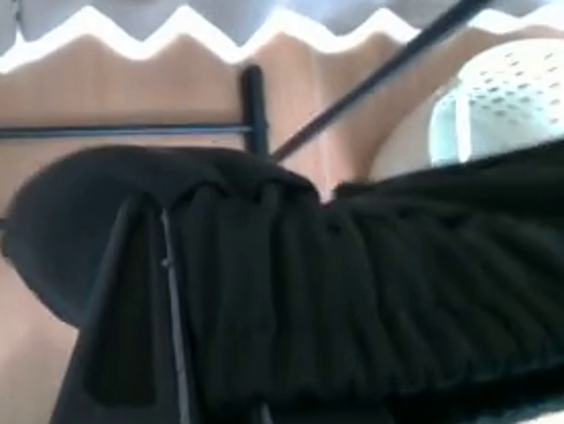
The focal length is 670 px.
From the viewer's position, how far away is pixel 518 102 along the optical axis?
132.9 centimetres

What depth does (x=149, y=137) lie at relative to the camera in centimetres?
122.9

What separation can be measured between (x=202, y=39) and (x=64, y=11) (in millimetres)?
290

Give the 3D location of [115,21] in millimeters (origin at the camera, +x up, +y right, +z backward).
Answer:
(355, -311, -1205)

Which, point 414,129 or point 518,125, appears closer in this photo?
point 414,129

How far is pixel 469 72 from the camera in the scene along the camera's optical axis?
44.08 inches

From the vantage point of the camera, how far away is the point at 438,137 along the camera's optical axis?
3.495 ft

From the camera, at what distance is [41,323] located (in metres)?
1.103

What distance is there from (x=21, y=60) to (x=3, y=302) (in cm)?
45.4

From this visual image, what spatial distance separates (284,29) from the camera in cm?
137.7

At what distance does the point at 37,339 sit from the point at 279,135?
1.970ft

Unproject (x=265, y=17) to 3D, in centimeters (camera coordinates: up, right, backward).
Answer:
(35.2, -3.6, -123.0)

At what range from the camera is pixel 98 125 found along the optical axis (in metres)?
1.204

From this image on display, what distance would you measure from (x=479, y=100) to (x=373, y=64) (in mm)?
219

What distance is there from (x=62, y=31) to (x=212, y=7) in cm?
28.5

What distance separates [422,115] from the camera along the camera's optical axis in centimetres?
115.5

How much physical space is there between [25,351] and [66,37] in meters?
0.587

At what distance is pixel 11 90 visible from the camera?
1.161 metres

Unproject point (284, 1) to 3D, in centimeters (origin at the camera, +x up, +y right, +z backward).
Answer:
(37.9, -0.3, -122.9)
